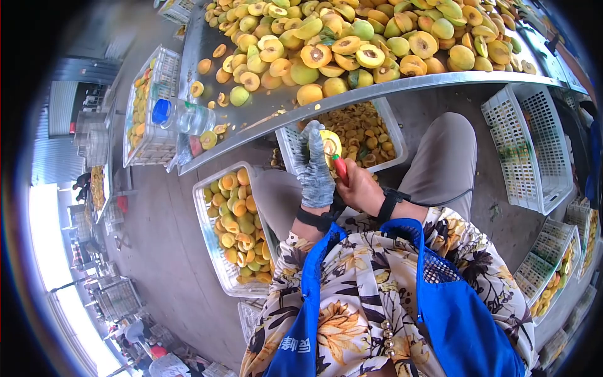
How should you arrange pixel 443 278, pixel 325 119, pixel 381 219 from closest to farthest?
1. pixel 443 278
2. pixel 381 219
3. pixel 325 119

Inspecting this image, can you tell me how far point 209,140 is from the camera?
47.9 cm

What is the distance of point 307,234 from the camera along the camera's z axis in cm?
33.0

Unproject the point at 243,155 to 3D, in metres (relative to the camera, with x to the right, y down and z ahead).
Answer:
(-0.380, -0.199, 0.897)

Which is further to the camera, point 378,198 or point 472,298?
point 378,198

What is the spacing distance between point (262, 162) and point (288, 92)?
514mm

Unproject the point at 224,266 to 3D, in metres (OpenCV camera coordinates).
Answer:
(-0.439, 0.327, 0.768)

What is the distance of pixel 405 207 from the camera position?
29.5 cm

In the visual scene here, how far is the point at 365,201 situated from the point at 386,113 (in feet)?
1.09

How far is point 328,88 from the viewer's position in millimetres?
377

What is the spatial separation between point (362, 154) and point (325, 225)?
0.34 metres

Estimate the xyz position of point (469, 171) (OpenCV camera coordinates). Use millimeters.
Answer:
(338, -52, 336)

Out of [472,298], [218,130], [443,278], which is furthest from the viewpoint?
[218,130]

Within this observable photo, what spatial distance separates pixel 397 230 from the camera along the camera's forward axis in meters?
0.31

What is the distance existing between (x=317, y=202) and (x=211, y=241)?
2.198 ft

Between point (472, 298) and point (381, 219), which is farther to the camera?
point (381, 219)

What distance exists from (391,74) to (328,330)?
447 millimetres

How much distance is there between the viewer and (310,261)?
24.8 cm

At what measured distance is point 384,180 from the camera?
76.6 cm

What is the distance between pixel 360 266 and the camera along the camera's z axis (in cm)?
26.8

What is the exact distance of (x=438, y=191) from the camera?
35.4 cm

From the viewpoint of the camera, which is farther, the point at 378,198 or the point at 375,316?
the point at 378,198

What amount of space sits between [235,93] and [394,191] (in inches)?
18.58
